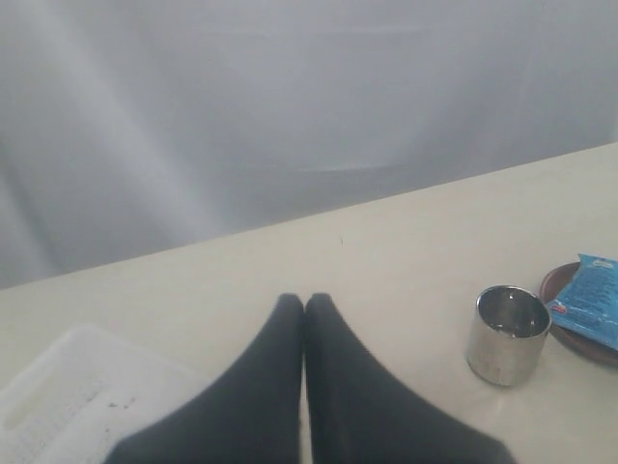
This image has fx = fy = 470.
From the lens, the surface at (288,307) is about 4.4 inches away.
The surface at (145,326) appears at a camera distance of 23.1 inches.
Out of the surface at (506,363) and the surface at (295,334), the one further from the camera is the surface at (506,363).
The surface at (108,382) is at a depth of 20.6 inches.
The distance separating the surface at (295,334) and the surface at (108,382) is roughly 20.0 inches.
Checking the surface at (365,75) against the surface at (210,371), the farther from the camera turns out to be the surface at (365,75).
